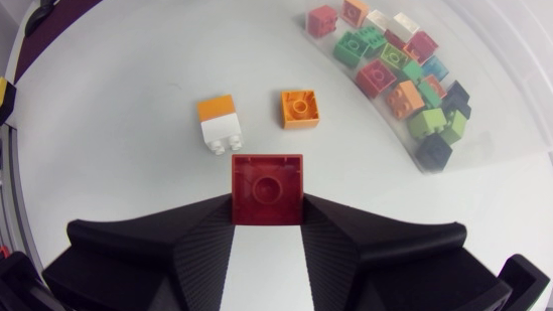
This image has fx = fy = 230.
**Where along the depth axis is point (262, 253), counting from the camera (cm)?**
18.8 cm

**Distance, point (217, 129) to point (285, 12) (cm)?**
20.0 cm

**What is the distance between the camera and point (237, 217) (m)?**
0.098 m

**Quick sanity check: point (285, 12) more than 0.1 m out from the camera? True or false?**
true

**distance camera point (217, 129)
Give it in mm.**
185 mm

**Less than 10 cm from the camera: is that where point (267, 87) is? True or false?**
false

